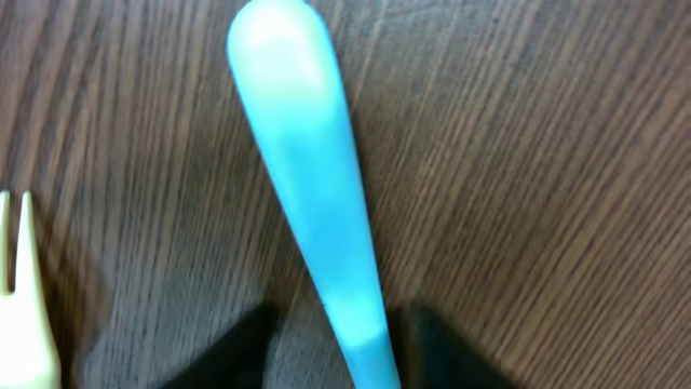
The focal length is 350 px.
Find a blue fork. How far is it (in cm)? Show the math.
Position in the image: (314, 195)
Edges: (281, 208), (361, 183)
Apparent size = √((361 - 281)² + (208 - 183)²) = 84 px
Actual size ≈ 1.9 cm
Depth = focal length · actual size / apparent size = 350 · 1.9 / 84 = 7.9 cm
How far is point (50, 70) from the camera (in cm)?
7.8
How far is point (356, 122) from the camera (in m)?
0.085
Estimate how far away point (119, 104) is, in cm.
8.1
